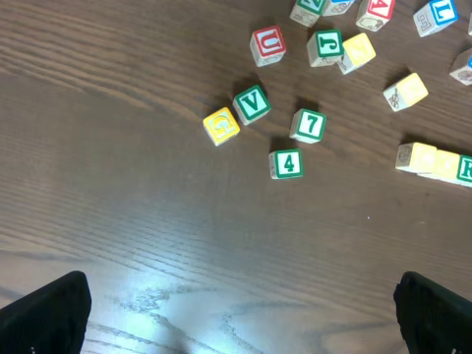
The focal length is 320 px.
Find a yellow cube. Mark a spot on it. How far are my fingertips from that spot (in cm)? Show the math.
Where the fingertips would meet: at (237, 290), depth ≈ 9.5 cm
Yellow cube: at (219, 123), depth ≈ 34.2 cm
Ahead = object depth − fingertip depth = 34.2 − 9.5 = 24.7 cm
Right of the fingertips ≈ -2.1 cm
Down from the fingertips ≈ -9.1 cm
Distance = √(ahead² + right² + down²) = √(24.7² + (-2.1)² + (-9.1)²) = 26.4 cm
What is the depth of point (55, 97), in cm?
35.3
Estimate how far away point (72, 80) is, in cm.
35.5
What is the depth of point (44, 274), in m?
0.35
